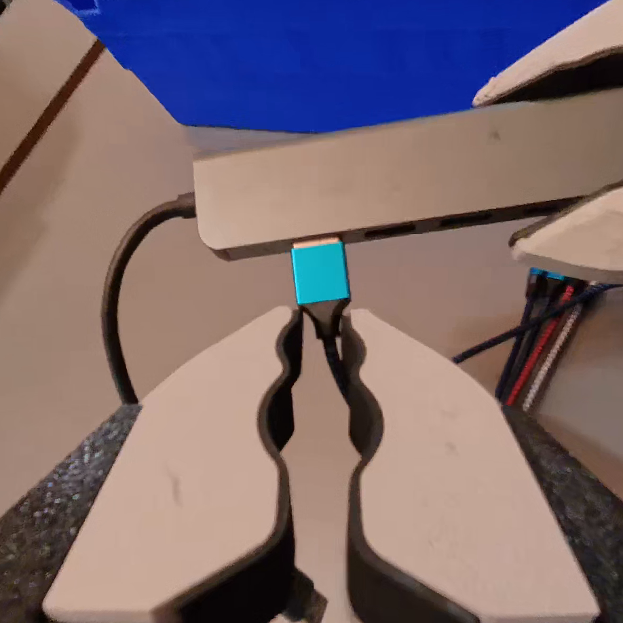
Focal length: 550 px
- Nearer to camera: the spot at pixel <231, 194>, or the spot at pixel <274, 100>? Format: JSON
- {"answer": "spot at pixel <231, 194>"}
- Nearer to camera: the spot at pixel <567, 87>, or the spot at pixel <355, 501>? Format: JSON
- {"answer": "spot at pixel <355, 501>"}
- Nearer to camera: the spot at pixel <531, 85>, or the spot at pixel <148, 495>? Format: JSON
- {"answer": "spot at pixel <148, 495>"}
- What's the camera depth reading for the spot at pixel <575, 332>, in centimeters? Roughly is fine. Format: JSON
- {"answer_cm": 24}
